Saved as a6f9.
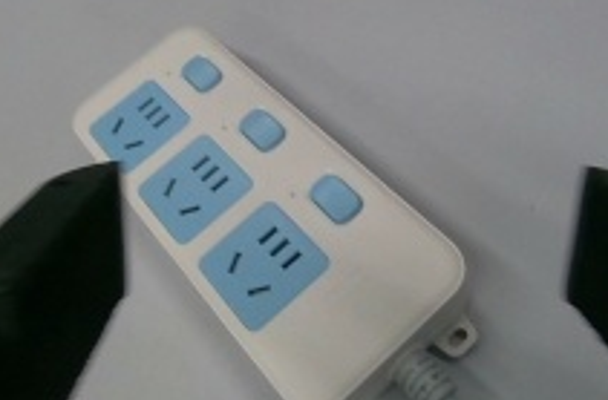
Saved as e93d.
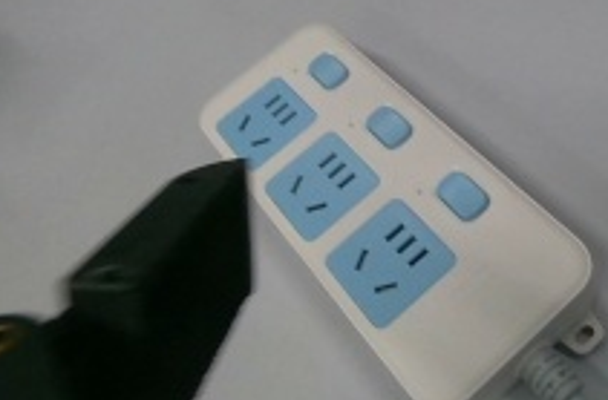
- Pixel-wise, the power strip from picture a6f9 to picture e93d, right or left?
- right
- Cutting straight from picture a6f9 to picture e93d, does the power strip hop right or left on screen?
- right
